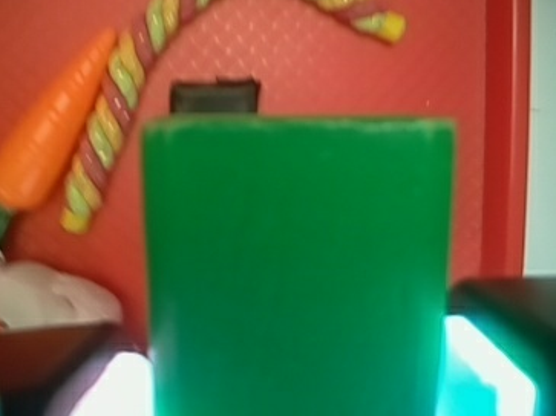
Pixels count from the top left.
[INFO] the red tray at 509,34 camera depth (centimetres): 23.6
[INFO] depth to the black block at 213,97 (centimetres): 22.3
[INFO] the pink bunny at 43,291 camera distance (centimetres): 23.3
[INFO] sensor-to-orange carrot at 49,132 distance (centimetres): 22.3
